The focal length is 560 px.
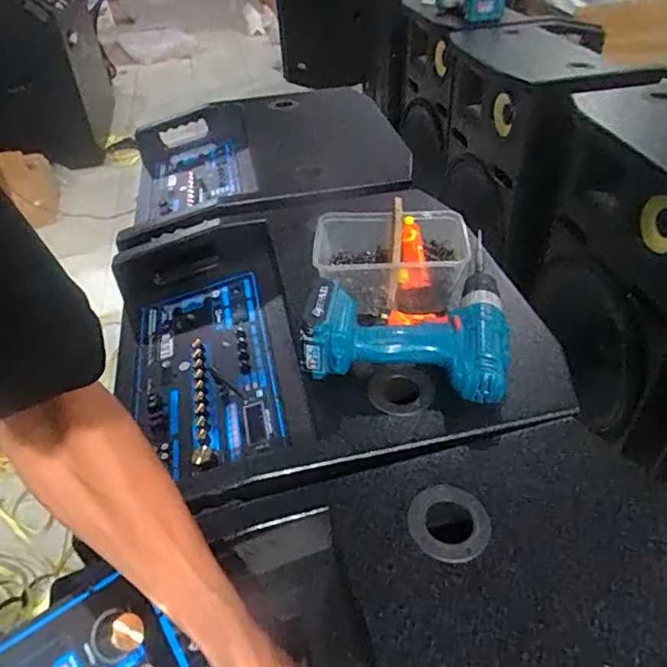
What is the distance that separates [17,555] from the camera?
4.125 feet

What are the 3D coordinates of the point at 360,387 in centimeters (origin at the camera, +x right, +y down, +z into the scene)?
(2.8, 5.6, 58.8)

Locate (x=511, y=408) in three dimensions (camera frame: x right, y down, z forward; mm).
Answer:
(175, 74, 557)

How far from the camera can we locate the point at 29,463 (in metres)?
0.349

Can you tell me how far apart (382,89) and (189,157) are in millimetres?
1333

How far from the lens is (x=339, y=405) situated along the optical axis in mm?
570

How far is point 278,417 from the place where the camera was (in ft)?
2.154

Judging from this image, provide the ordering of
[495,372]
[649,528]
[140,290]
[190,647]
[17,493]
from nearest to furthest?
[190,647], [649,528], [495,372], [140,290], [17,493]

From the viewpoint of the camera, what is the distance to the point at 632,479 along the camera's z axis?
491 millimetres

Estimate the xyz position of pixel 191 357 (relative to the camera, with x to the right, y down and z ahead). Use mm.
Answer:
(-187, 32, 743)

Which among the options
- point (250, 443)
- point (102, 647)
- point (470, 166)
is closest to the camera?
point (102, 647)

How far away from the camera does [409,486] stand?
19.54 inches

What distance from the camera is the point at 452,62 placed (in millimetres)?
1527

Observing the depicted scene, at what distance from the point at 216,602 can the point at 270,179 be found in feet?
2.697

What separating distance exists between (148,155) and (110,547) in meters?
1.034

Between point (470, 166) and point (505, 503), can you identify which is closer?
point (505, 503)

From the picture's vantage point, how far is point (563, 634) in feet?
1.315

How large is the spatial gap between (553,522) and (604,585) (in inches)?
2.31

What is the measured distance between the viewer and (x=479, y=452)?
522 millimetres

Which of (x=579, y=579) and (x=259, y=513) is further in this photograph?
(x=259, y=513)

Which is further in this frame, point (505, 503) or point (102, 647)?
point (505, 503)

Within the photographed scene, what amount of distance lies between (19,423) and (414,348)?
357 mm

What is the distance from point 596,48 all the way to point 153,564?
153.1 cm
